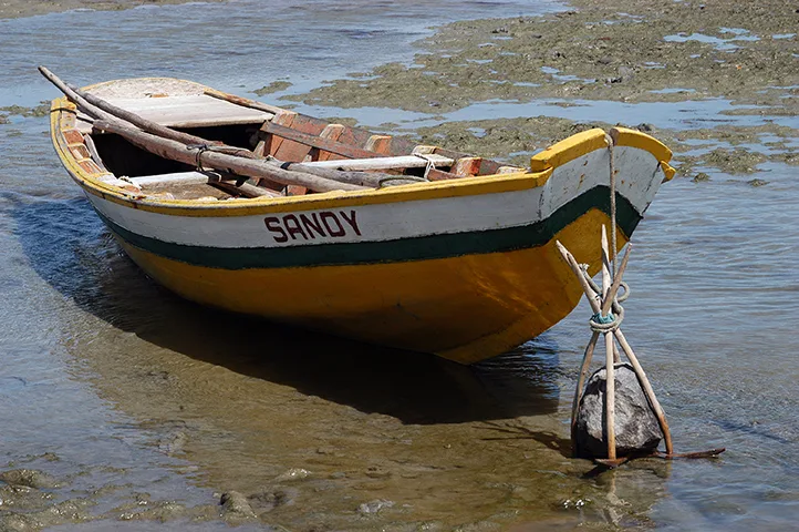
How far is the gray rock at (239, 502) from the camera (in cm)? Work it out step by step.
Edges: (219, 503), (253, 509)
Actual span ~ 15.4 cm
Span in pixels = sqrt((253 - 219)**2 + (509 - 503)**2) = 35 px
Focal length ~ 1980 px
Depth = focal length * actual span / span in pixels = 1980 * 15.4 / 35 = 871.2 cm
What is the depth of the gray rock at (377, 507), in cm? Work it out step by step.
Edges: (358, 511), (392, 501)
Actual span ~ 16.3 cm
Span in pixels = sqrt((392 - 358)**2 + (511 - 501)**2) = 35 px
Depth = focal length * actual span / span in pixels = 1980 * 16.3 / 35 = 922.1 cm
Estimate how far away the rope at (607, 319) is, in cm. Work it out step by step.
Edges: (590, 326), (624, 311)
Actual span ~ 18.4 cm
Span in pixels = sqrt((624 - 590)**2 + (326 - 311)**2) = 37 px
Depth = focal length * actual span / span in pixels = 1980 * 18.4 / 37 = 984.6 cm
